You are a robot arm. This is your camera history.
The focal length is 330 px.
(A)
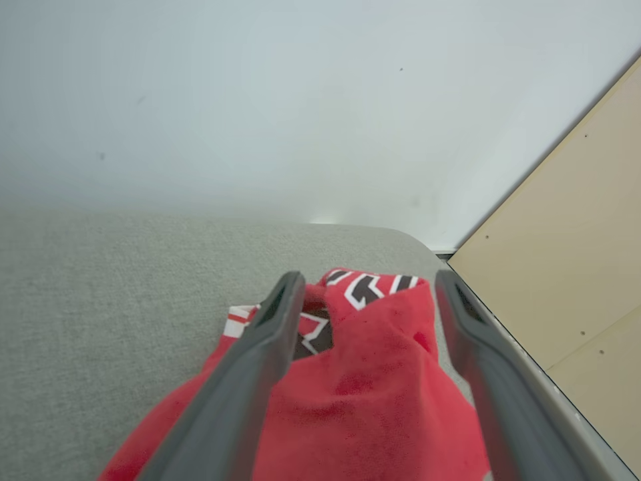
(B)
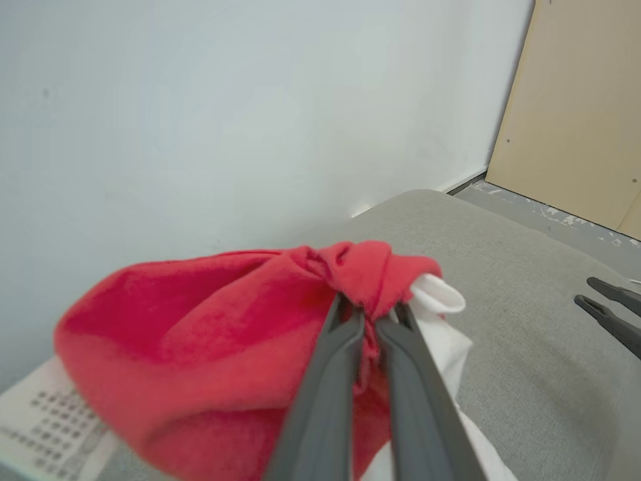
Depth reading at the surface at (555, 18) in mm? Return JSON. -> {"result_mm": 896}
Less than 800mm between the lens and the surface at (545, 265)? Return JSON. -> {"result": true}
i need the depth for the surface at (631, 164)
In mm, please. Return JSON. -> {"result_mm": 928}
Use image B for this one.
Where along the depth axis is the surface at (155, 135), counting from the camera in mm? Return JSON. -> {"result_mm": 526}
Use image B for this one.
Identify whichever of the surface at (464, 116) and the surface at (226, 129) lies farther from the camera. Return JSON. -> {"result": "surface at (464, 116)"}
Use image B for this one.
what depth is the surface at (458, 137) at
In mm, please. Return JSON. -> {"result_mm": 1069}
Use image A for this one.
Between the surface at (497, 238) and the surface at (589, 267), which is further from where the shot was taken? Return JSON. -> {"result": "surface at (497, 238)"}
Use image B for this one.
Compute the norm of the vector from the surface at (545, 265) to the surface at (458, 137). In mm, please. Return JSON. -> {"result_mm": 687}
